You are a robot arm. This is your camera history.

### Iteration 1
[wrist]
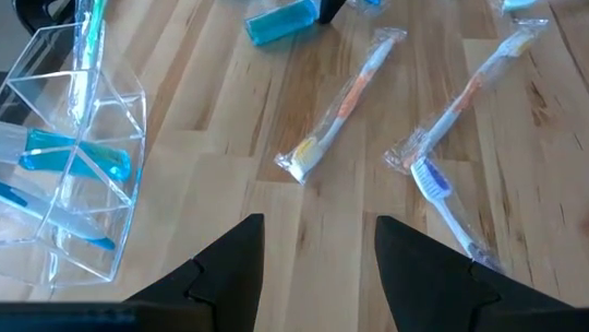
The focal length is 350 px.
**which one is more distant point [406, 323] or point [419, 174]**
Point [419, 174]

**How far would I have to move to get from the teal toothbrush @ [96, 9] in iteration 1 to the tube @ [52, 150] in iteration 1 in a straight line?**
108 millimetres


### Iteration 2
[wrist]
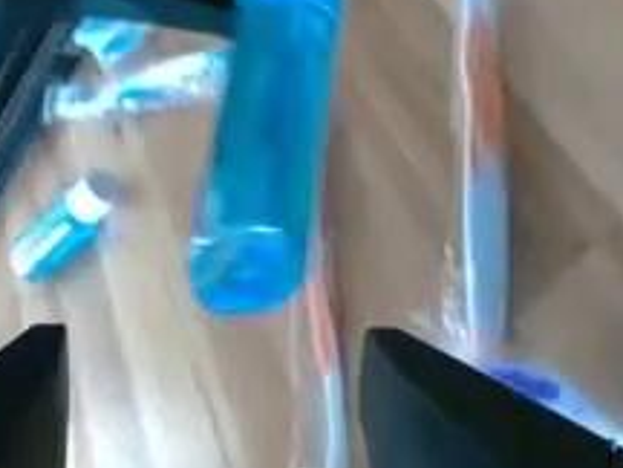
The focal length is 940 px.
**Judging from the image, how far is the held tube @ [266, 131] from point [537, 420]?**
94 millimetres


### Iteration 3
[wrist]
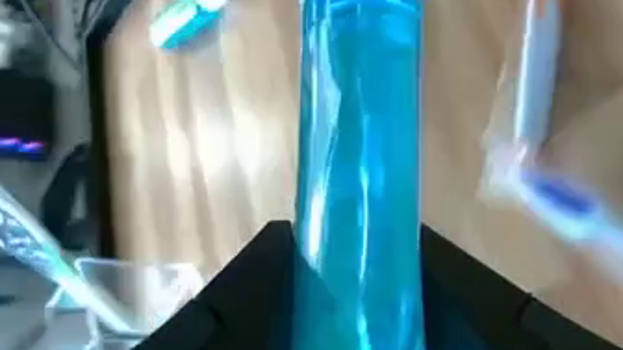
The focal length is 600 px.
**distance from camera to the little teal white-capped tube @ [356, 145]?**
89 millimetres


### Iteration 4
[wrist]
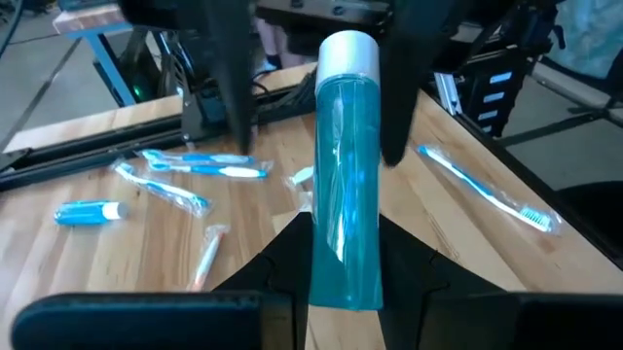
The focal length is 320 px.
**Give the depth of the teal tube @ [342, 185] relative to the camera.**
88 millimetres

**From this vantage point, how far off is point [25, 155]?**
520 millimetres

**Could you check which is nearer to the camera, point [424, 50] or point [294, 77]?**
Point [424, 50]


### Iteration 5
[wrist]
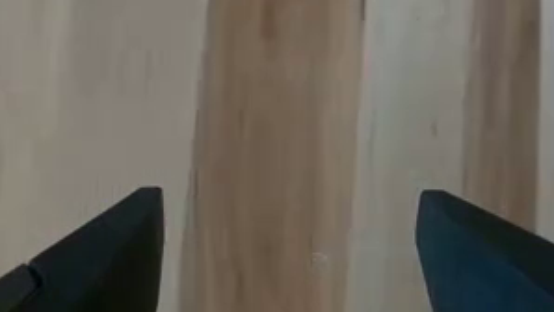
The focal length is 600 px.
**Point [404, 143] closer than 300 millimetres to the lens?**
Yes

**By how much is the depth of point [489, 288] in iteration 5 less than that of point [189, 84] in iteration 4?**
377 millimetres

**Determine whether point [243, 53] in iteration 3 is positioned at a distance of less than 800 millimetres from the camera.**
Yes

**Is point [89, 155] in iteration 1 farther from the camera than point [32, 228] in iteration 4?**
No

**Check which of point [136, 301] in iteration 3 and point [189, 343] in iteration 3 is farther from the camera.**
Point [136, 301] in iteration 3

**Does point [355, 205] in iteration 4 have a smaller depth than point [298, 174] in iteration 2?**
Yes

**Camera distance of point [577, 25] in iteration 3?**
221 millimetres

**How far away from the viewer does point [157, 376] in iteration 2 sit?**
431 millimetres

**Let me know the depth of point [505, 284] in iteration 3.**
79 millimetres

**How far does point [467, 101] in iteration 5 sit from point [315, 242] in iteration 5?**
53 millimetres

